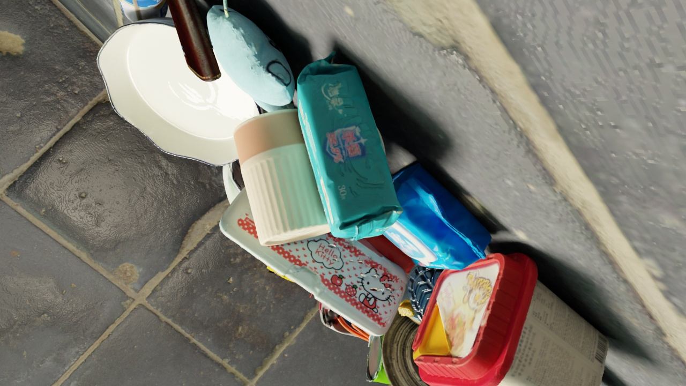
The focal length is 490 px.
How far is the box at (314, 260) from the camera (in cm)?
52.4
